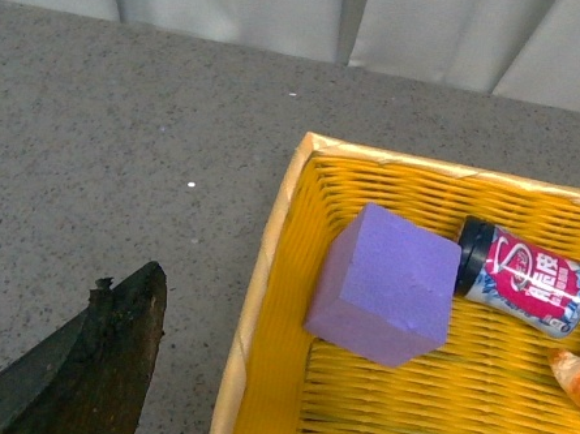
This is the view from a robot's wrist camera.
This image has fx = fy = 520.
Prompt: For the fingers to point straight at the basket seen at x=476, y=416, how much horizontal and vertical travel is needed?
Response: Right: 7.1 centimeters / down: 18.8 centimeters

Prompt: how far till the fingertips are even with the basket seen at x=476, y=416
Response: 10.8 centimeters

